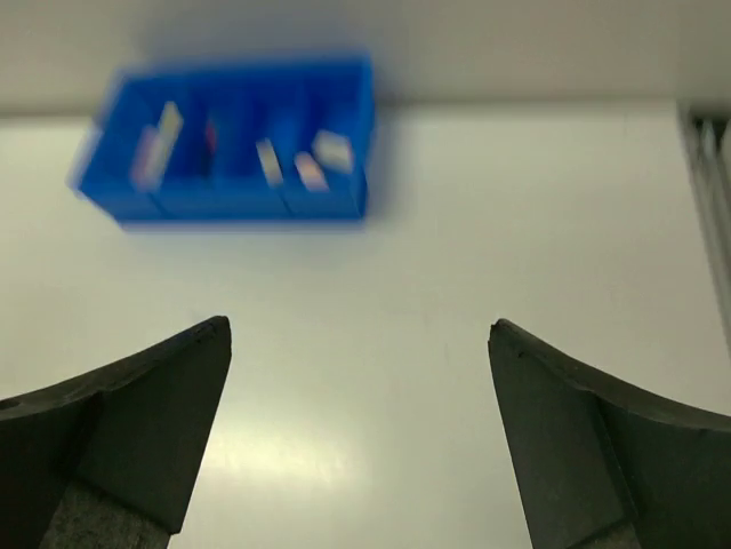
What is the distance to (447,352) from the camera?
0.438m

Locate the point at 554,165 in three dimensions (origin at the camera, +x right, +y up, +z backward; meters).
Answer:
(0.202, 0.119, -0.504)

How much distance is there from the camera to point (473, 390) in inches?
16.55

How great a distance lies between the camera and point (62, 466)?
7.1 centimetres

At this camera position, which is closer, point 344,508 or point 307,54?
point 344,508

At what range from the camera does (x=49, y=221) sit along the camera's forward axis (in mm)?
579

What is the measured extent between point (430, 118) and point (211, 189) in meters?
0.274

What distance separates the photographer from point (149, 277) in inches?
20.57

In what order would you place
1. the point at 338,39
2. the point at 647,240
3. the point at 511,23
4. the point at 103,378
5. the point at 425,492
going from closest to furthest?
the point at 103,378 < the point at 425,492 < the point at 647,240 < the point at 511,23 < the point at 338,39

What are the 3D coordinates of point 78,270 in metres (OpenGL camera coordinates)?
(-0.363, 0.001, -0.541)

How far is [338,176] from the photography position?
0.536 meters

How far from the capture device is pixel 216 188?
47.9 cm

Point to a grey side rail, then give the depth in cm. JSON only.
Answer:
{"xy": [711, 172], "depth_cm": 47.7}

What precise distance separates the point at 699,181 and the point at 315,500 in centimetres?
50.7

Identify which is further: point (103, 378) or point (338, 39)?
point (338, 39)

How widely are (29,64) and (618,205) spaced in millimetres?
805

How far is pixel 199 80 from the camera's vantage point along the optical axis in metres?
0.583

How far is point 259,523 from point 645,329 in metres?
0.399
